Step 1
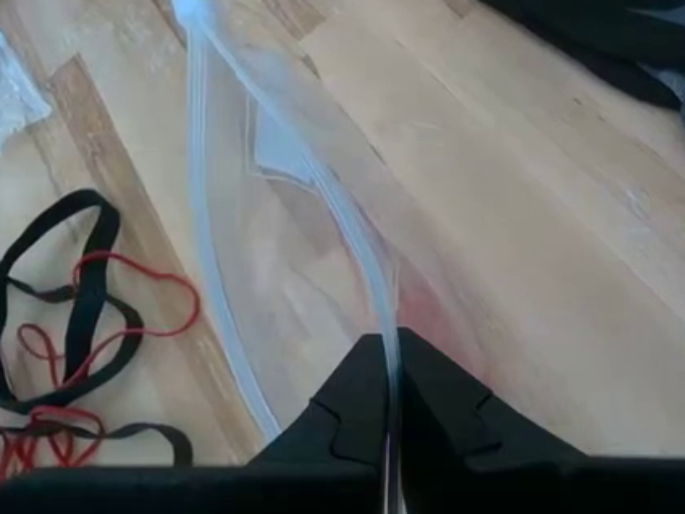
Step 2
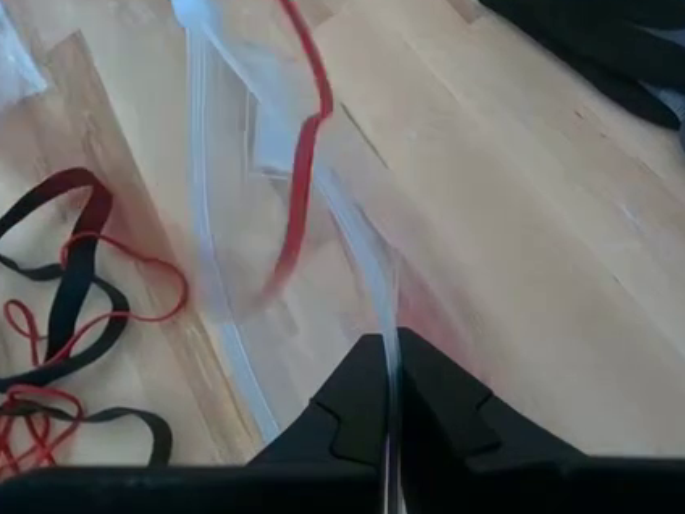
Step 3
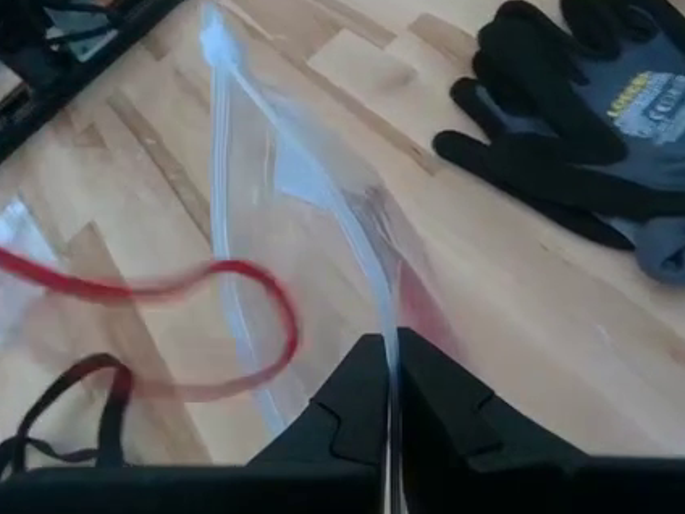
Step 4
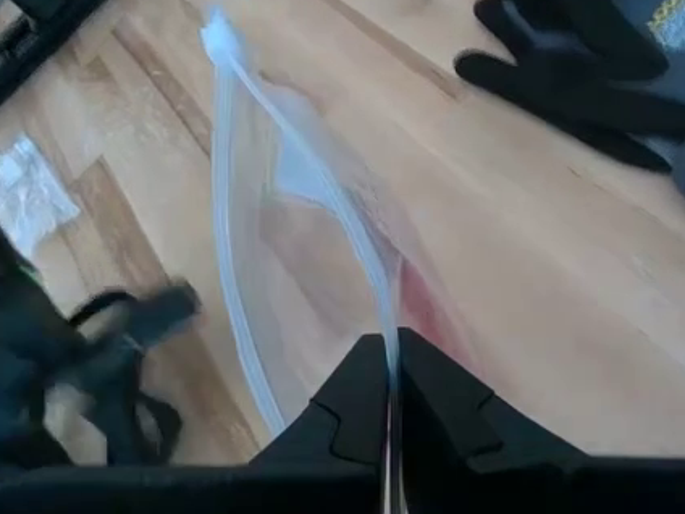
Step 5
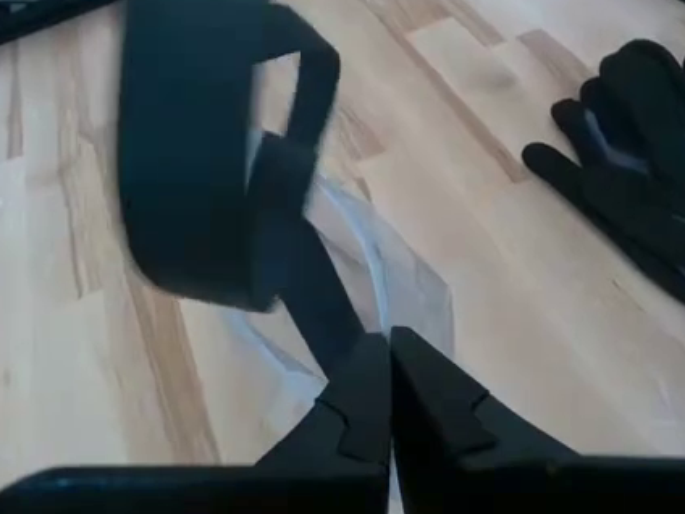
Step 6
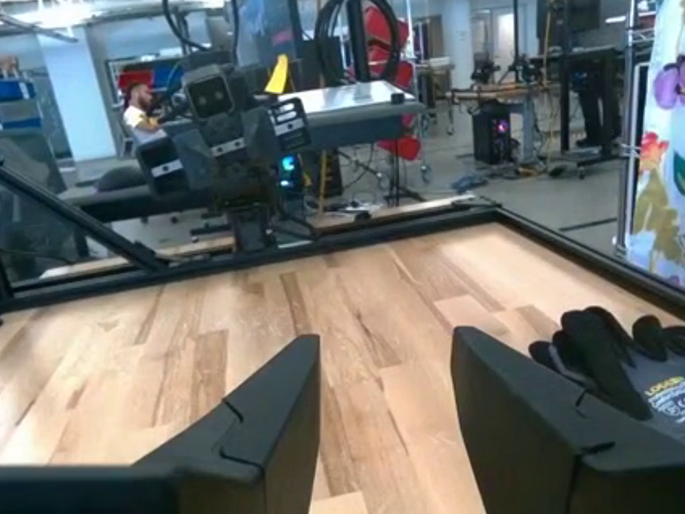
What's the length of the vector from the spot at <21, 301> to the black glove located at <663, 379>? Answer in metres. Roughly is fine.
0.75
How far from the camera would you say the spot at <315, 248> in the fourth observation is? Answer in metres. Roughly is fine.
0.31
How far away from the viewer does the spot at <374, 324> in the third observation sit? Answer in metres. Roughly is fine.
0.29
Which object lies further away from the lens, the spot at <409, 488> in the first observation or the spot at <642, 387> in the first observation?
spot at <642, 387> in the first observation
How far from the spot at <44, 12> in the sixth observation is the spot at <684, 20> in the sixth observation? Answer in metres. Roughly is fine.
3.98
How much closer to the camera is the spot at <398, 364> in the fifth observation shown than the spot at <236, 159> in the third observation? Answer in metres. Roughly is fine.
0.32
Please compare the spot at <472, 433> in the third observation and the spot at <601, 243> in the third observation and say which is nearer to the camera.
spot at <472, 433> in the third observation
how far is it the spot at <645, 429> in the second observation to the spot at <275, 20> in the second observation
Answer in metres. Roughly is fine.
0.30
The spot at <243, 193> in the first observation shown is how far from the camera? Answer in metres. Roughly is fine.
0.30
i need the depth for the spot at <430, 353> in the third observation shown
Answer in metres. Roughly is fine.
0.09
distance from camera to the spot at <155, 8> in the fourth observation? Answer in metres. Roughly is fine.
0.49
